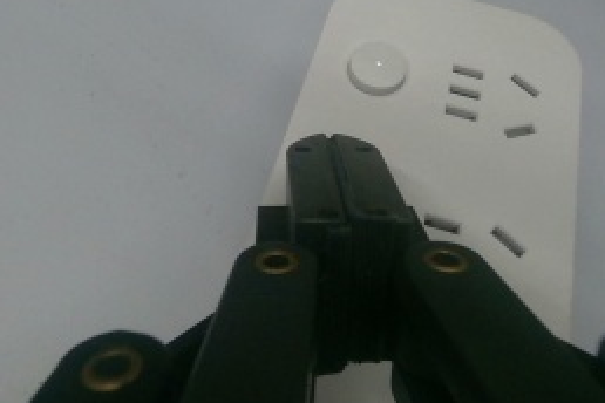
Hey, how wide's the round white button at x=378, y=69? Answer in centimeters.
1.4 cm, roughly.

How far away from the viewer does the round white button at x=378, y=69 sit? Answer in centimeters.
Roughly 12.1 cm from the viewpoint.

